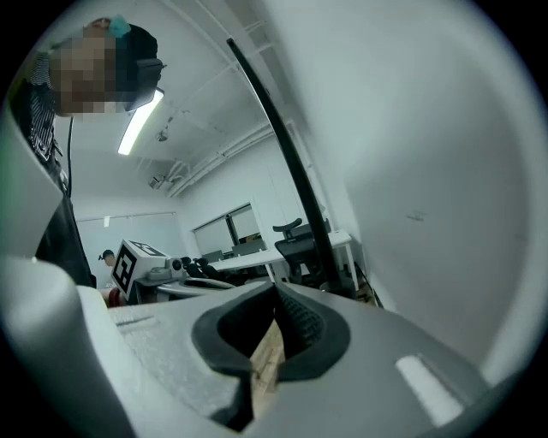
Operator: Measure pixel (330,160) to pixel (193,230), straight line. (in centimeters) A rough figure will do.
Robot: My estimate is 345 cm.
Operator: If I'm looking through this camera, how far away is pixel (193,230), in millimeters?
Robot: Close to 3091 mm.
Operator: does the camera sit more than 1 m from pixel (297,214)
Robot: yep
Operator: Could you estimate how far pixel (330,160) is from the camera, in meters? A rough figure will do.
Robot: Roughly 1.42 m from the viewpoint.
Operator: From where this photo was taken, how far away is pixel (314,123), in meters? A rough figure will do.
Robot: The camera is 1.39 m from pixel (314,123).
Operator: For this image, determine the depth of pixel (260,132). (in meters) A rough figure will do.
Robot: Roughly 2.29 m.
